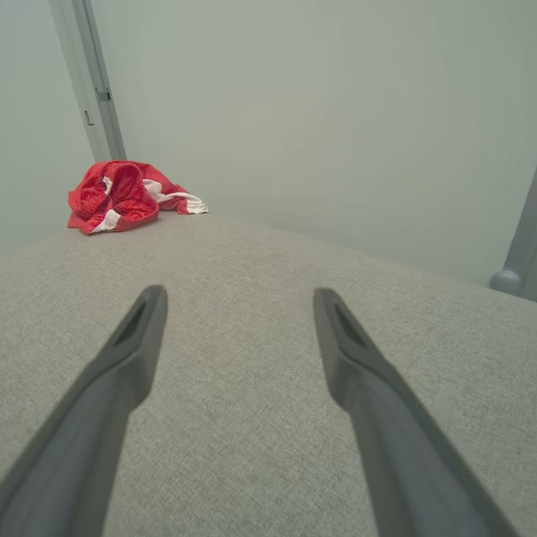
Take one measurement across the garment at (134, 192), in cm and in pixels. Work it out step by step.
Actual span ≈ 9.5 cm
Edge pixels: (130, 161), (139, 225)
Apparent span = sqrt((139 - 130)^2 + (225 - 161)^2) = 65 px
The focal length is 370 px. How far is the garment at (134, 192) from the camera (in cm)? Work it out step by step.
Distance from the camera = focal length * actual span / apparent span = 370 * 9.5 / 65 = 54.1 cm
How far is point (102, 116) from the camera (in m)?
0.99
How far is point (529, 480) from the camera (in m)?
0.18
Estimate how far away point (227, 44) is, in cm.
70.6
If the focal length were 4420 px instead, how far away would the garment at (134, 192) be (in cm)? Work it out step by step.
Distance from the camera = focal length * actual span / apparent span = 4420 * 9.5 / 65 = 646.0 cm
